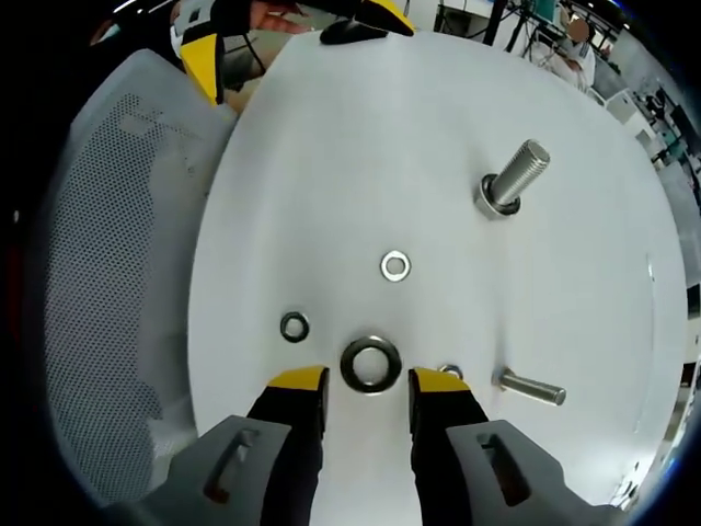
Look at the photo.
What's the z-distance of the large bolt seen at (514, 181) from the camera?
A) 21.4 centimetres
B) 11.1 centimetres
B
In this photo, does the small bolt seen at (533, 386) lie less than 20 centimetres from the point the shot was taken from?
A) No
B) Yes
B
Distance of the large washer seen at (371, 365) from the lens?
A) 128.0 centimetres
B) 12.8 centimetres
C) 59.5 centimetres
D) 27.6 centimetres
B
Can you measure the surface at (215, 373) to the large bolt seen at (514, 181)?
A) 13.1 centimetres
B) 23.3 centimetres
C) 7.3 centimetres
B
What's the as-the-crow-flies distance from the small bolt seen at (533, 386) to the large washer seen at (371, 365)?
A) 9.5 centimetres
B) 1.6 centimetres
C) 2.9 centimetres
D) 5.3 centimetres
A
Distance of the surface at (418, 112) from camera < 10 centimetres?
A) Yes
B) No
B
